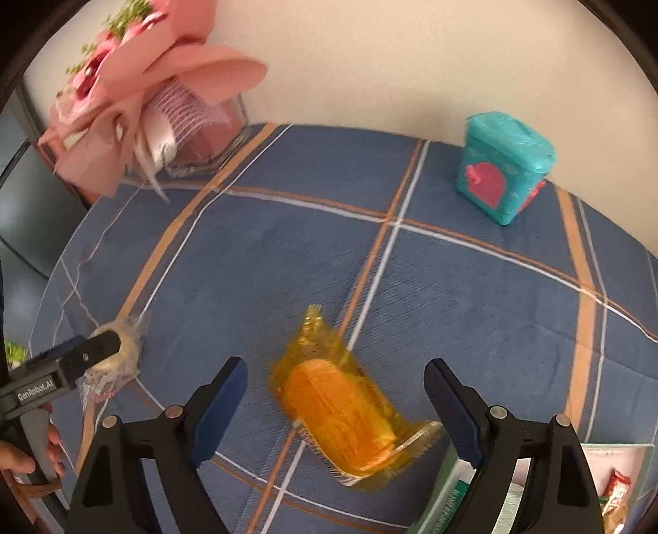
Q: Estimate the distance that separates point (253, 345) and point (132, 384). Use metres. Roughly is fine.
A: roughly 0.14 m
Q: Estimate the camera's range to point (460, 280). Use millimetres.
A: 173 mm from the camera.
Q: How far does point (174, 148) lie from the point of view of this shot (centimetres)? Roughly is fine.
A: The camera is 18 cm from point (174, 148).
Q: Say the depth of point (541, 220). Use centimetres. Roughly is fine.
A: It's roughly 19 cm from the lens.
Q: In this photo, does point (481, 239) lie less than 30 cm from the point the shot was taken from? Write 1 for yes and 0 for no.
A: 1
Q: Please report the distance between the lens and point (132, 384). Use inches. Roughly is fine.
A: Somewhere near 7 in.
